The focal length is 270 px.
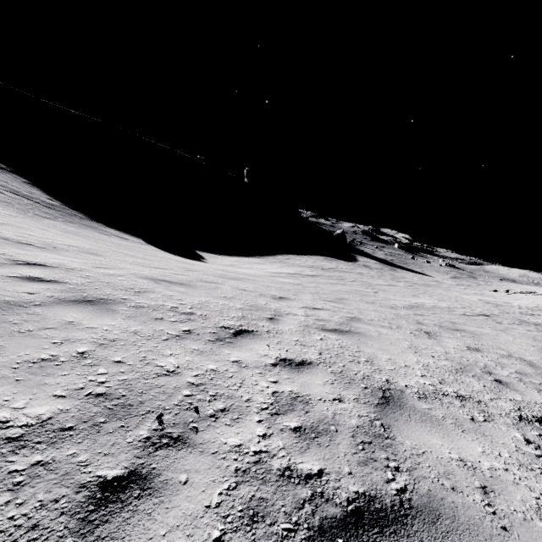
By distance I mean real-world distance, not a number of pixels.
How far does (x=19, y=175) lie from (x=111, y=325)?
3765 centimetres

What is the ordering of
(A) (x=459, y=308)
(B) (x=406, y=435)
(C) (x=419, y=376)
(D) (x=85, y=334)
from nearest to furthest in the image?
(B) (x=406, y=435)
(D) (x=85, y=334)
(C) (x=419, y=376)
(A) (x=459, y=308)

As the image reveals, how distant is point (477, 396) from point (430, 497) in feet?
8.81

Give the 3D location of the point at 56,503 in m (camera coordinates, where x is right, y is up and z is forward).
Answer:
(-1.01, -1.10, 1.28)

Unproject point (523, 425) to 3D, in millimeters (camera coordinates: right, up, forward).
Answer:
(3054, -1867, 3273)

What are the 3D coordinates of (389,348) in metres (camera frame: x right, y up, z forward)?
(2.24, -1.47, 5.14)

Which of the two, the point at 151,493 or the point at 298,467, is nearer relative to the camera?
the point at 151,493

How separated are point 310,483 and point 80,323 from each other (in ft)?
9.53

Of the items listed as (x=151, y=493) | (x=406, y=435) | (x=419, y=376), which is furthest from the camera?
(x=419, y=376)

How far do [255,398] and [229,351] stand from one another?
95cm

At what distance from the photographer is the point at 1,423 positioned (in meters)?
1.60

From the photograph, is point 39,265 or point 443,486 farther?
point 39,265

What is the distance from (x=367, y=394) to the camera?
10.2 feet

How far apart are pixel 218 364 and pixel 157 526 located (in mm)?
1693

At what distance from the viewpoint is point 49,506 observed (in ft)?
4.14

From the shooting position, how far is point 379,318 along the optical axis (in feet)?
27.0

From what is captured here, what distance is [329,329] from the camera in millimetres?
5555

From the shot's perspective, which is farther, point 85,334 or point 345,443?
point 85,334

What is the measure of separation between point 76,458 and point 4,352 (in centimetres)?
137

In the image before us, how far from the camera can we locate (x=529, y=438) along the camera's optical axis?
3000mm

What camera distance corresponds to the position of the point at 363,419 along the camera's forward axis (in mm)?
2594

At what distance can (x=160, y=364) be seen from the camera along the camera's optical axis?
267 centimetres

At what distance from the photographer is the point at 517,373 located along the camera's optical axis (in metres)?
5.45
